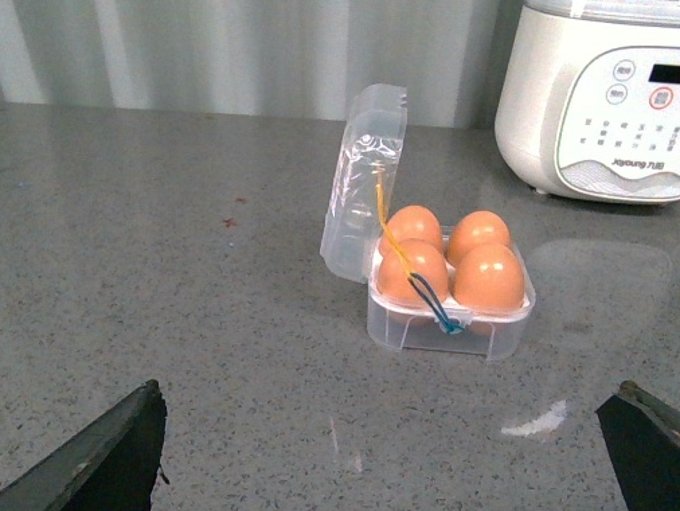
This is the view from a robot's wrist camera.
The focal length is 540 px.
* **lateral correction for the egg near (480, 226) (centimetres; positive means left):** -8.4
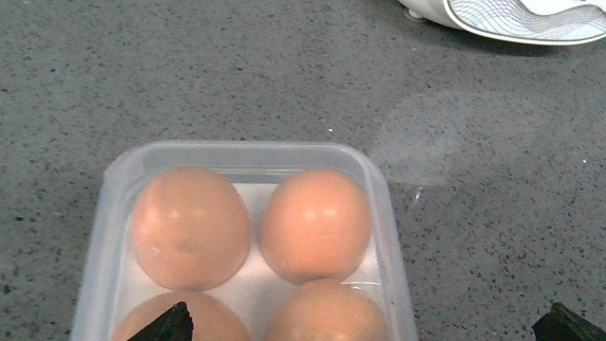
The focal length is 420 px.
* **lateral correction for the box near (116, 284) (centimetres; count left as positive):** 7.2
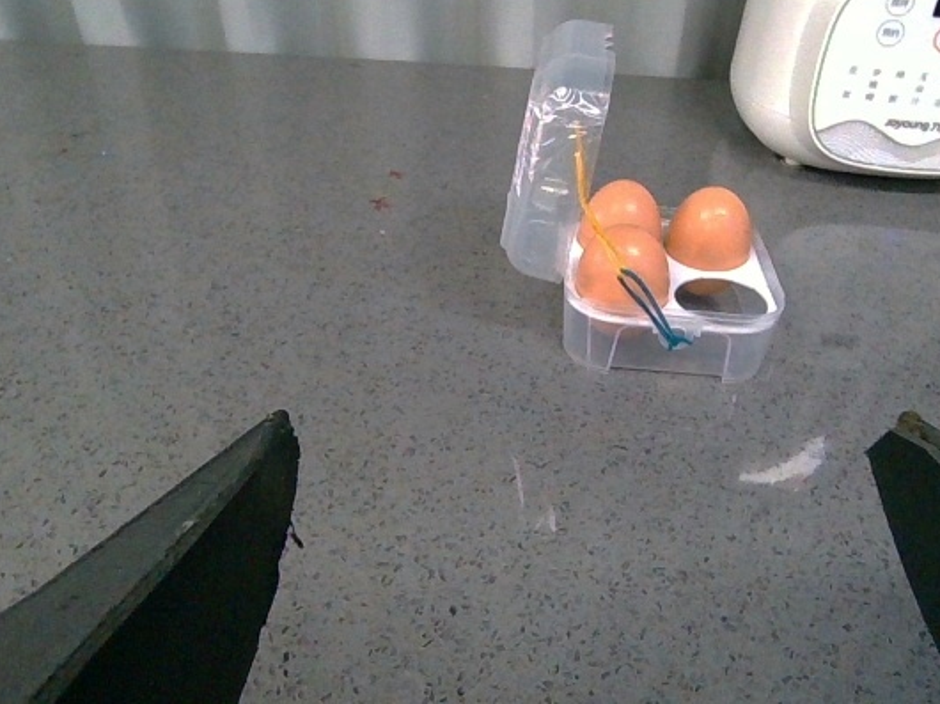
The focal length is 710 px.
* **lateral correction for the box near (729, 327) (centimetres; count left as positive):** -8.0
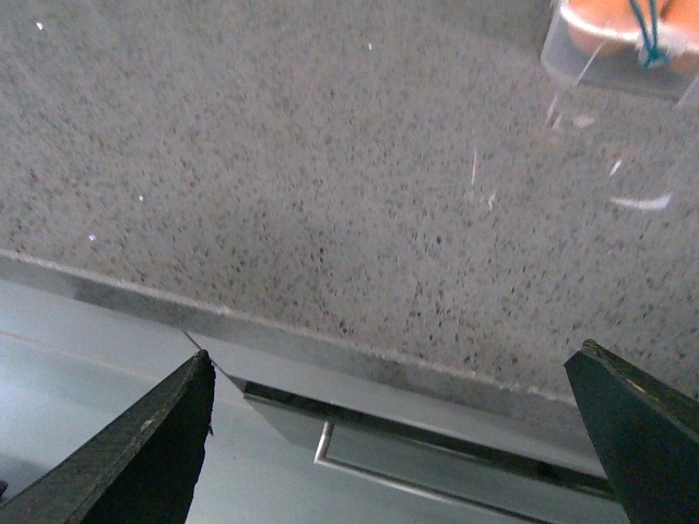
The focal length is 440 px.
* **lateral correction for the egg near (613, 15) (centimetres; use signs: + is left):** -12.0
